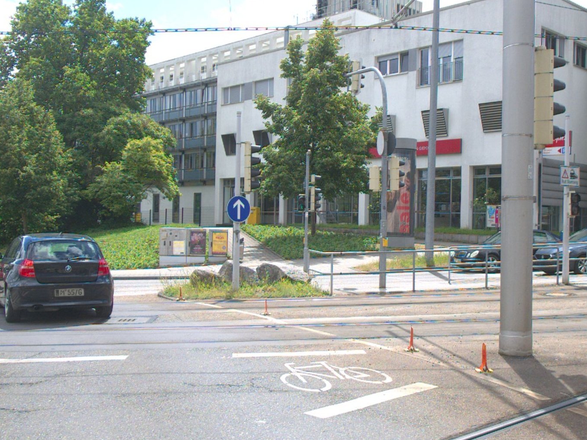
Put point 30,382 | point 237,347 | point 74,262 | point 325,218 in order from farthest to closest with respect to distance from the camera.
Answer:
point 325,218, point 74,262, point 237,347, point 30,382

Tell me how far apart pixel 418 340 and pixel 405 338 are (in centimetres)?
19

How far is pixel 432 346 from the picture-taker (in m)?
9.09

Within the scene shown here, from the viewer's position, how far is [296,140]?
35.0 meters

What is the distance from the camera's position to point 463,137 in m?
38.6

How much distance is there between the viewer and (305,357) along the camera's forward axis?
27.6ft

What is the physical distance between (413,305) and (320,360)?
5.76 m

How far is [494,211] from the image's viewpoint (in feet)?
112

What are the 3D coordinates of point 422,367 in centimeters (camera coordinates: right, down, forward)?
(143, 155, 774)

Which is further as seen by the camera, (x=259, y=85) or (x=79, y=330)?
(x=259, y=85)

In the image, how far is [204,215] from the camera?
2694 inches

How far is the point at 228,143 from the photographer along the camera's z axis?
54.2m

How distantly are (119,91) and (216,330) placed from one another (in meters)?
49.0

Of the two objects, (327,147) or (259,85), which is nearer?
(327,147)

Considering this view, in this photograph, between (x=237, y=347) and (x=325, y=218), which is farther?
(x=325, y=218)

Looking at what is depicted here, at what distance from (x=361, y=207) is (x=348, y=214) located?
359cm

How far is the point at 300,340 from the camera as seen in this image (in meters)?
9.74

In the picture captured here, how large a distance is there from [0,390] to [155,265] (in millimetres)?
21747

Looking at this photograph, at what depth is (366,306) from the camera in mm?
13569

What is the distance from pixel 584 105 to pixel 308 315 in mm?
32319

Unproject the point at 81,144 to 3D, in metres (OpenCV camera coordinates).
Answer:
(-15.33, -5.20, 50.59)

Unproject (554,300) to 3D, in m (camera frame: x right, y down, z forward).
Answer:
(5.12, 1.51, 13.72)

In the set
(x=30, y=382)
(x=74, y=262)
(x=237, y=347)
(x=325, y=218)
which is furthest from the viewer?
(x=325, y=218)
